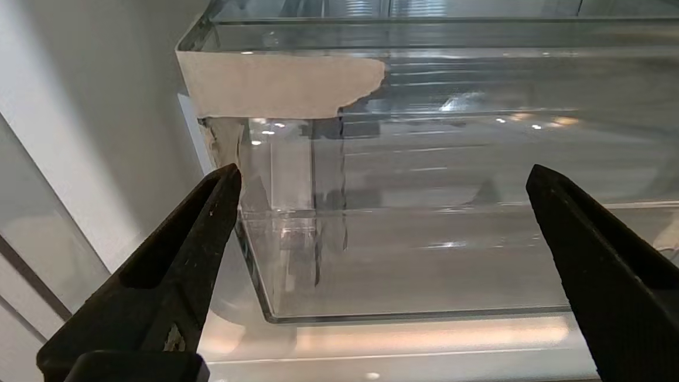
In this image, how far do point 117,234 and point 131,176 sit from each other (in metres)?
0.02

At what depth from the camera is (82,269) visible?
14.8 centimetres

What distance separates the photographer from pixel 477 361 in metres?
0.20

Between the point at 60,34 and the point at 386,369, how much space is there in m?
0.19

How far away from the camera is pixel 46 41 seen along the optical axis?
9.9 cm

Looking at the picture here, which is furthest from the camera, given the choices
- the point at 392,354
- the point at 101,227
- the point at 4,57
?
the point at 392,354

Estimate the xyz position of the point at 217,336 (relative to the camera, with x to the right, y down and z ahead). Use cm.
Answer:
(-6.0, 7.0, 18.7)

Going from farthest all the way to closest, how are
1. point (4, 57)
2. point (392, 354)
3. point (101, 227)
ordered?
point (392, 354)
point (101, 227)
point (4, 57)

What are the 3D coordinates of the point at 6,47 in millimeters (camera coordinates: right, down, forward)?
(-82, -35, 96)

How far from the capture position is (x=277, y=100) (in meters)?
0.11

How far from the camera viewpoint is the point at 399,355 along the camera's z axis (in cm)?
18.9

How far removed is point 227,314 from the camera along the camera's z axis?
189 mm

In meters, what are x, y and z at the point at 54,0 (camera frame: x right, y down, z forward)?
(-0.071, -0.048, 0.097)

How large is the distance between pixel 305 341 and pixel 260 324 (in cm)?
2.4

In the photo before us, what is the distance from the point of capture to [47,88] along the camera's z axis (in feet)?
0.34

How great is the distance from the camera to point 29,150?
0.11 meters

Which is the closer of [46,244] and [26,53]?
[26,53]

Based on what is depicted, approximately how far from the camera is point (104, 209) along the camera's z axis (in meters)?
0.13

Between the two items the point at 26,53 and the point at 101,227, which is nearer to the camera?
the point at 26,53

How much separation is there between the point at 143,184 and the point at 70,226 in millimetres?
27

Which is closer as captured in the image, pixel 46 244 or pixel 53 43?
pixel 53 43

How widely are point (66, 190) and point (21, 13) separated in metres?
0.05
